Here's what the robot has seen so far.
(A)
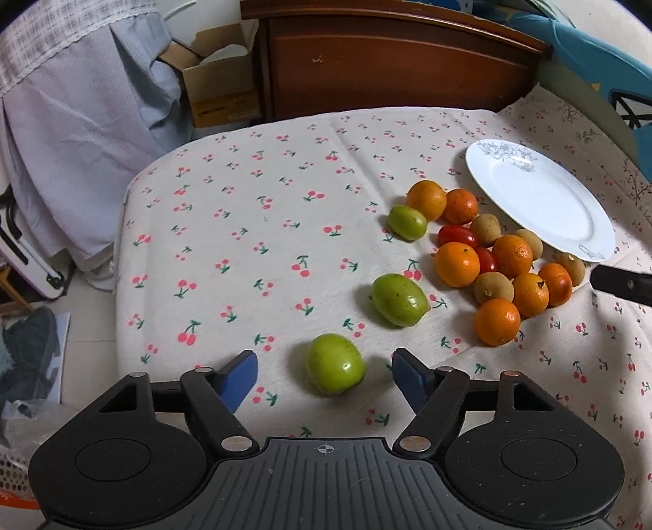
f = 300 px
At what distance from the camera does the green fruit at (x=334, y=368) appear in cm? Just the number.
14.5
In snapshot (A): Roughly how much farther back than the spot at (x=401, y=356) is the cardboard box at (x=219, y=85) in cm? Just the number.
30.1
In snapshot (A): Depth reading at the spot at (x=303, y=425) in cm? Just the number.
14.8
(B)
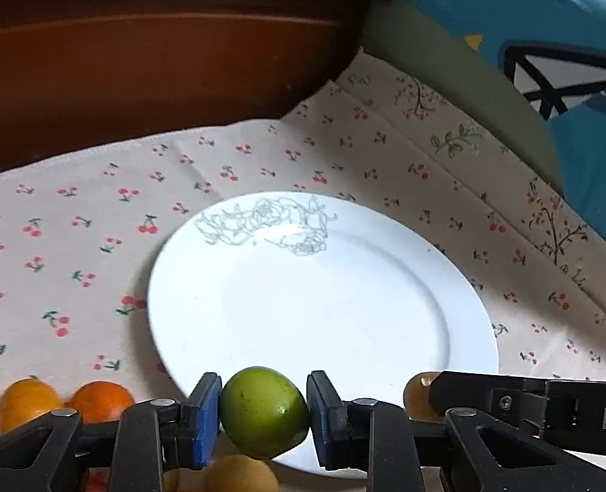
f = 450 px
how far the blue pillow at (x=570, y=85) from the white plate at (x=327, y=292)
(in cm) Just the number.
22.9
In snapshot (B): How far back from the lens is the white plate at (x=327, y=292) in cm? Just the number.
27.5
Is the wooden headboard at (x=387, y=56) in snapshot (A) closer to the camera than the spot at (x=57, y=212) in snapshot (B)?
no
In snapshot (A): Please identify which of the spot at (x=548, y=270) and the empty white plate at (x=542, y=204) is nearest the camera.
spot at (x=548, y=270)
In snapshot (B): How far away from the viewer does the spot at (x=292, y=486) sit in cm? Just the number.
18.0
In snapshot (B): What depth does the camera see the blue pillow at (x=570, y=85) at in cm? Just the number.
27.0
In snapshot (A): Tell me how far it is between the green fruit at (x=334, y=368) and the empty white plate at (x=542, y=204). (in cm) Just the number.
29.0
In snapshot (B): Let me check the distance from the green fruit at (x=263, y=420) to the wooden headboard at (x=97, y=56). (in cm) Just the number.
31.5
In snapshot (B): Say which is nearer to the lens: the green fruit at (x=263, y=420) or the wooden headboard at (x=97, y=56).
green fruit
